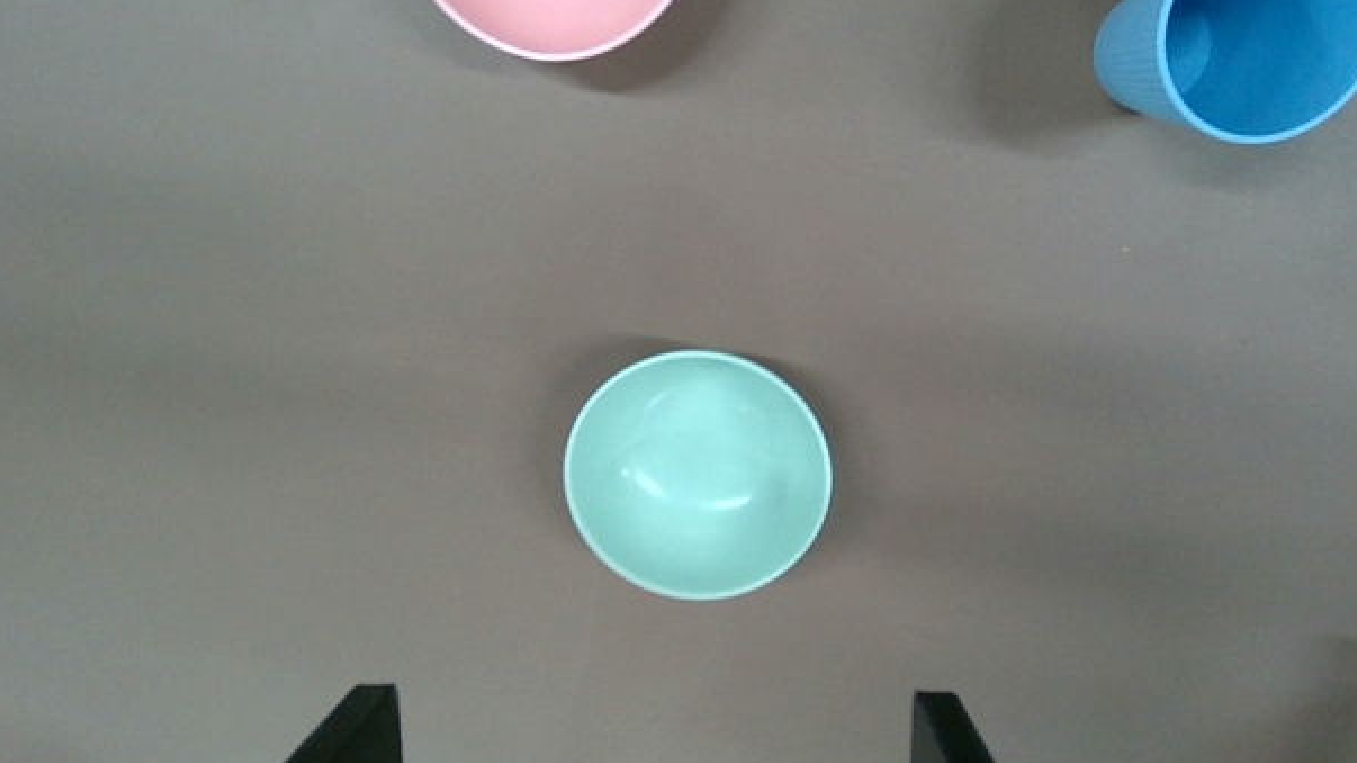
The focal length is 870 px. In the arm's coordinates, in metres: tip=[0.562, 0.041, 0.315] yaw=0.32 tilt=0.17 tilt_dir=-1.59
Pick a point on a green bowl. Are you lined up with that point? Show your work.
Green bowl: at (698, 458)
Where the gripper would land: (725, 357)
Gap right in the picture ≈ -0.017 m
Gap up in the picture ≈ -0.064 m
Picture right, in the arm's axes = (cos(yaw), sin(yaw)) = (cos(0.32), sin(0.32)) = (0.949, 0.315)
Picture up, in the arm's axes = (-sin(yaw), cos(yaw)) = (-0.315, 0.949)
Move = gap right * picture right + gap up * picture up = -0.017 * (0.949, 0.315) + (-0.064) * (-0.315, 0.949) = (0.004, -0.066) m
New position = tip + move = (0.562, 0.041) + (0.004, -0.066) = (0.566, -0.025) m
Distance to move = sqrt(0.004^2 + (-0.066)^2) = 0.066 m
Lined up (within 0.02 m)? 0.066 >= 0.02, so no
